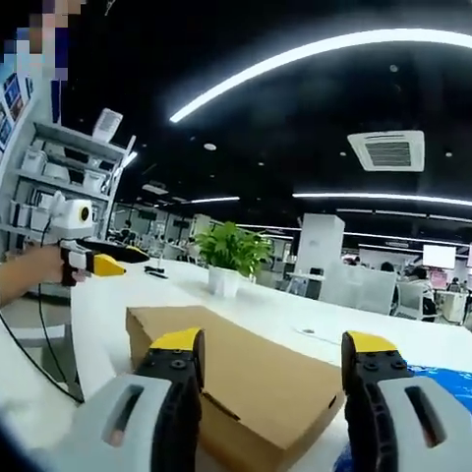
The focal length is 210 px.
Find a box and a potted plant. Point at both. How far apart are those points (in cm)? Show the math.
Box: at (270, 398), depth ~ 13.2 cm
Potted plant: at (233, 251), depth ~ 86.2 cm
Offset in the image plane ~ 16.5 cm
Depth offset = 86.2 - 13.2 = 73.0 cm
Distance = sqrt(offset in the image plane**2 + depth offset**2) = sqrt(16.5**2 + 73.0**2) = 74.8 cm
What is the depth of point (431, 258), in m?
2.537
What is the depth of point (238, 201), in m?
5.464
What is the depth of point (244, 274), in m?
0.870
